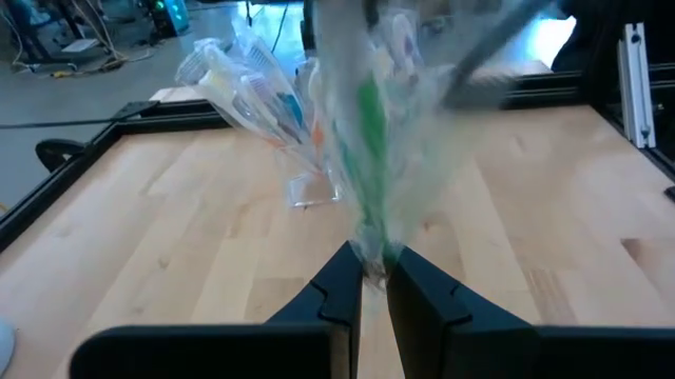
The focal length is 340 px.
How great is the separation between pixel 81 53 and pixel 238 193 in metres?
4.627

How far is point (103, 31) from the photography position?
12.235 feet

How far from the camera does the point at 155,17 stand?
4149 mm

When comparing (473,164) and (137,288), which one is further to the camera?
(473,164)

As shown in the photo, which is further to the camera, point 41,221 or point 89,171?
point 89,171

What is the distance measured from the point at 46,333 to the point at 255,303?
181 mm

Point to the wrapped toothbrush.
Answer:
(371, 253)

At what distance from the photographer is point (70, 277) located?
335 mm

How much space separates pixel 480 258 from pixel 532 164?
16.2 cm

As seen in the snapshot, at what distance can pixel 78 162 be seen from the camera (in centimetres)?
47.4

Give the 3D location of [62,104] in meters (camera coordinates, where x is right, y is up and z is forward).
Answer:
(-2.370, 0.755, 2.883)

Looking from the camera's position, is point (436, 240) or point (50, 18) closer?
point (436, 240)

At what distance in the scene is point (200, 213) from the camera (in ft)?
1.274

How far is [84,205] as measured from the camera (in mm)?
421

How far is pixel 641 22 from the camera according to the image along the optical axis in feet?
1.343

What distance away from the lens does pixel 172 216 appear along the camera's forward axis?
38.8 centimetres

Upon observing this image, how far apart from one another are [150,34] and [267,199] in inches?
186.76

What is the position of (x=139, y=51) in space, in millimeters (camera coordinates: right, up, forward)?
(-2329, 1651, 3926)
